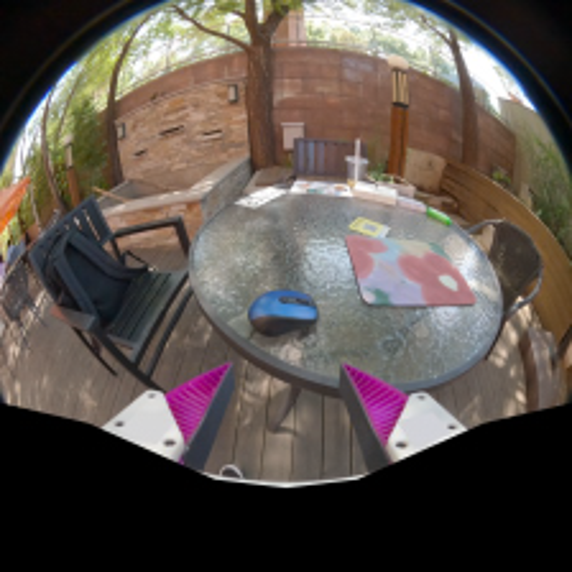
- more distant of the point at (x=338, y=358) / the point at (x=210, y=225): the point at (x=210, y=225)
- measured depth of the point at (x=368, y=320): 30.2 cm
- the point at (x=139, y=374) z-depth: 55.6 cm
